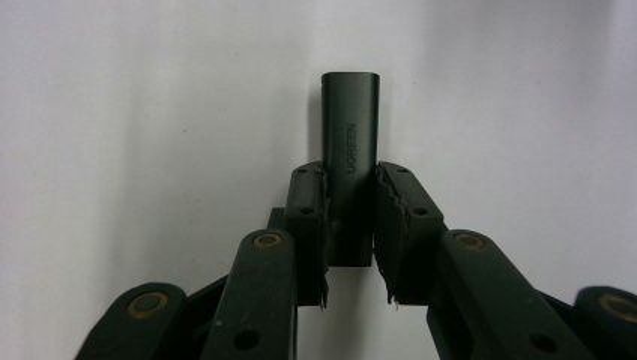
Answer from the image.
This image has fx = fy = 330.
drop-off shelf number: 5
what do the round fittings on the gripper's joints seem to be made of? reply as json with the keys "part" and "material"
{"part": "round joint fittings", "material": "brass-coloured metal"}
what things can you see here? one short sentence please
there's a black two-fingered gripper, a small dark ugreen device and a pale surface.
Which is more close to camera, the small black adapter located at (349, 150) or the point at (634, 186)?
the small black adapter located at (349, 150)
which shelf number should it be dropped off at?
it should be dropped off at shelf number 5.
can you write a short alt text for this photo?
a robot gripper closes around a small dark ugreen device on a plain pale surface.
